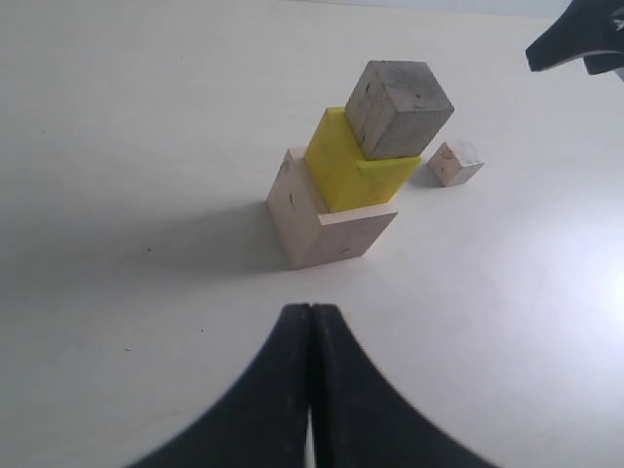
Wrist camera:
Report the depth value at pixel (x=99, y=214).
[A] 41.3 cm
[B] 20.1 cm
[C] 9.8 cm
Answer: [A]
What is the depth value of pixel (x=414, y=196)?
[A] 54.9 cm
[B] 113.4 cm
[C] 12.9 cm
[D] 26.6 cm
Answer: [A]
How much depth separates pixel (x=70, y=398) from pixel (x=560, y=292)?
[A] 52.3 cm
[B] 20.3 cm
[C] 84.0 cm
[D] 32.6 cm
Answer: [B]
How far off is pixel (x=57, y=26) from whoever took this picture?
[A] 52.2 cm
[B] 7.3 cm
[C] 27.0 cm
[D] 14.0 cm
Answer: [A]
